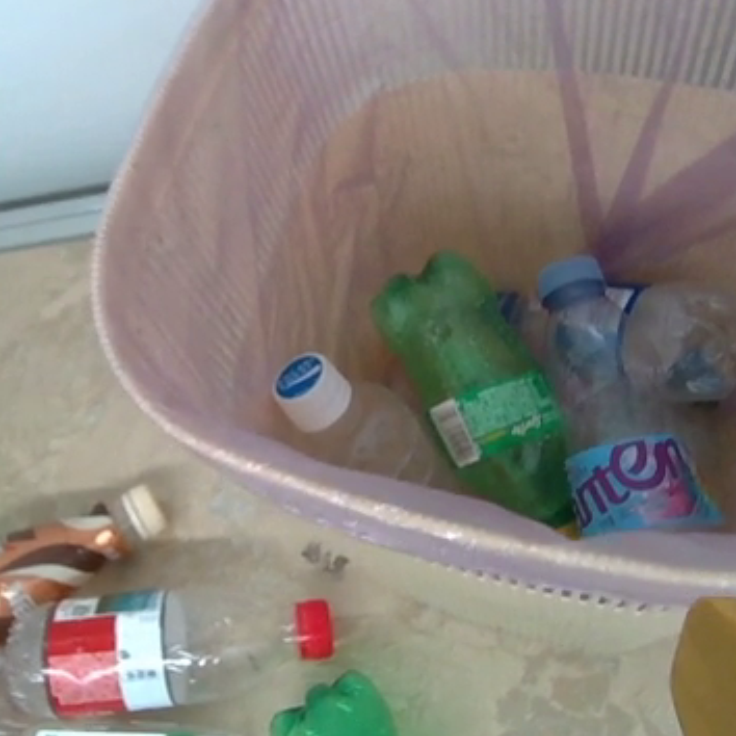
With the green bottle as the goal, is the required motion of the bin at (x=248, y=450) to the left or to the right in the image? right
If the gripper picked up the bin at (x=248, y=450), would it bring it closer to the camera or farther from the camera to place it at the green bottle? farther
